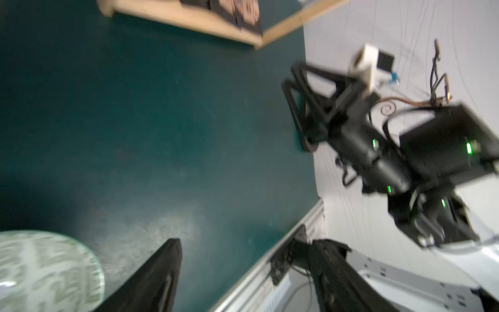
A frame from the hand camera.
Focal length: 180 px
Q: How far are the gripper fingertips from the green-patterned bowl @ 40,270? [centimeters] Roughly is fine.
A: 19
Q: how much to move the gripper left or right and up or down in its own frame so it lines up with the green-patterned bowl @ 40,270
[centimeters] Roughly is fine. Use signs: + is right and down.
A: [-18, 7]
